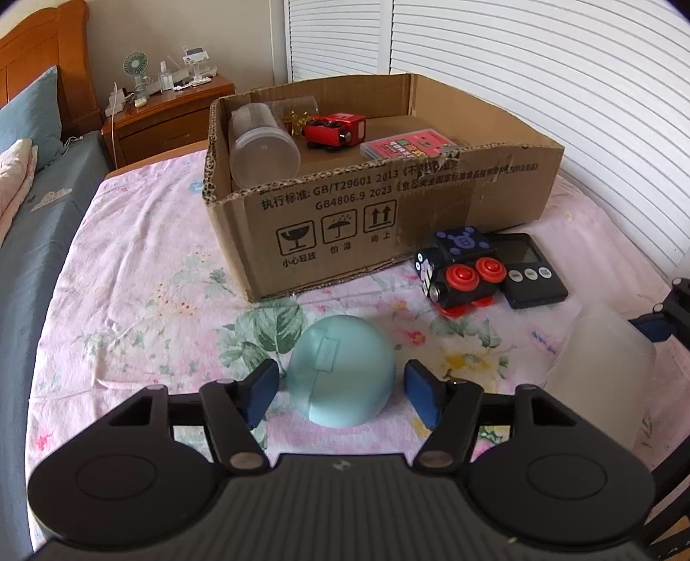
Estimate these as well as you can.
### Tell me if point (498, 230) is farther away than the floral bedspread at (142, 292).
1. No
2. Yes
2.

### Tell me if the black timer at (531, 271) is farther away than the black-and-red toy at (459, 271).
1. No
2. Yes
2.

### Tell me if the cardboard box at (378, 215) is farther away than point (406, 404).
1. No
2. Yes
2.

